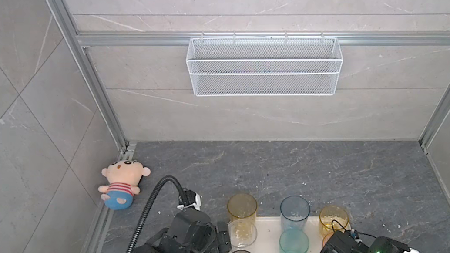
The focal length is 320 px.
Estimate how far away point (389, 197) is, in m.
1.08
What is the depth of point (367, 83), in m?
1.07
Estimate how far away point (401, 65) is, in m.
1.02
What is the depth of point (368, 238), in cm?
97.4
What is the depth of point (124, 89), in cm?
109.2
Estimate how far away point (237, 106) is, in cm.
115.5
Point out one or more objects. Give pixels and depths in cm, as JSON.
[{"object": "teal glass", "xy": [291, 242], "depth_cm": 96.3}, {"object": "white wire mesh basket", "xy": [311, 69], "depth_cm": 90.5}, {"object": "pink bear plush toy", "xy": [124, 177], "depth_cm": 103.8}]
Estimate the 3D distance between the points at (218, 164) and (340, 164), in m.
0.45
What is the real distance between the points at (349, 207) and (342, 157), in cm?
22.2
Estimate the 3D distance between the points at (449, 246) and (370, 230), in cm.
23.4
